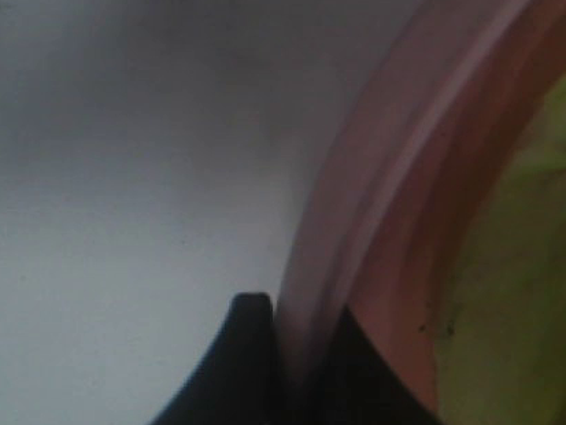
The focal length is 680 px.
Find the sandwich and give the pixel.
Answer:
[528,273]

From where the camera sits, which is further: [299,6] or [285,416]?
[299,6]

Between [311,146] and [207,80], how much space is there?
3.5 centimetres

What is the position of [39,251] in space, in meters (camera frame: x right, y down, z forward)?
(-0.058, 0.009, 0.165)

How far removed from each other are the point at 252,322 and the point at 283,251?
0.09 metres

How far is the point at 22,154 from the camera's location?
0.497 feet

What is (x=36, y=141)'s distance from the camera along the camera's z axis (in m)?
0.15

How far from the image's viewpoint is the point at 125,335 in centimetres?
18.8

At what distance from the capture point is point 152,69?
15.1cm

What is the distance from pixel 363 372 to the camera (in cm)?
9.0

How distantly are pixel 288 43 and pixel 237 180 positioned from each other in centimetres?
3.7

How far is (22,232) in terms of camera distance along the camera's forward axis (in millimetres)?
161

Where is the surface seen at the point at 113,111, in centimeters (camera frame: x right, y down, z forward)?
(-3.8, -2.3, 15.3)

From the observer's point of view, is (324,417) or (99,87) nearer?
(324,417)

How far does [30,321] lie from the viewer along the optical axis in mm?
175

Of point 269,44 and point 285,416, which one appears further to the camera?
point 269,44

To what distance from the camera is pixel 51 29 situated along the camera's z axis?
14.0cm

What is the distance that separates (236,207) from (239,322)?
0.08 m
